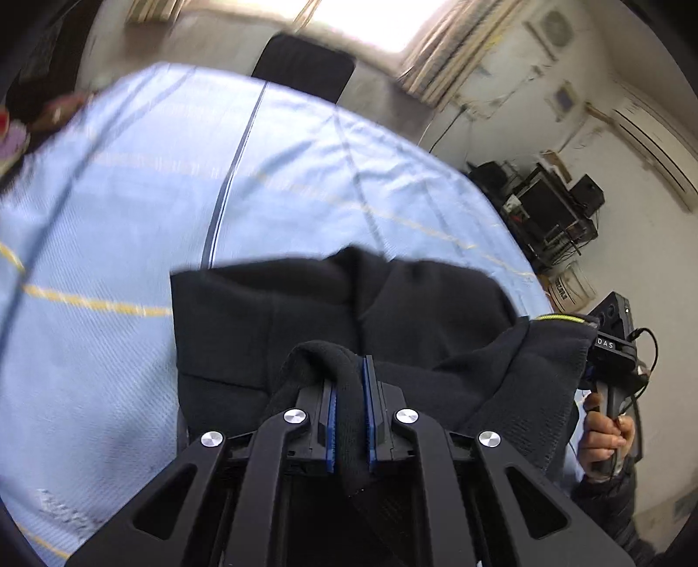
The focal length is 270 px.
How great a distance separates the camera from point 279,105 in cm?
36.8

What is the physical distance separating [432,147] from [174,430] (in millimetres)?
1608

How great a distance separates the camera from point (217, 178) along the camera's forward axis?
203 mm

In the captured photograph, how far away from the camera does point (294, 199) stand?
23.8 centimetres

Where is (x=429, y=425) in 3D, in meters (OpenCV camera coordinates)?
(0.024, 0.040, 0.073)

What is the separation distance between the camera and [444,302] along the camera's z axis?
7.46 inches

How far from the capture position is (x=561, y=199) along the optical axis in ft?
3.860

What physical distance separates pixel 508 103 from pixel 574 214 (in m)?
0.757

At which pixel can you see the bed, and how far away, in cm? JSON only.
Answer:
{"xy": [130, 209], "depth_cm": 14.1}

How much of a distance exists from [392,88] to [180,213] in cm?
131.9

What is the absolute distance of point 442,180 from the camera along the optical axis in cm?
54.5

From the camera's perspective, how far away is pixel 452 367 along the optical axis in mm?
159

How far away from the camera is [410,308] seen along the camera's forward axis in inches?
6.86

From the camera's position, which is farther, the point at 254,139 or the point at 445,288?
the point at 254,139

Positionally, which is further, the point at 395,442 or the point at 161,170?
the point at 161,170

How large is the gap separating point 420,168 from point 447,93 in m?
0.852

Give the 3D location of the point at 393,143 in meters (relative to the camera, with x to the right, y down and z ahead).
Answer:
(0.094, -0.333, 0.513)
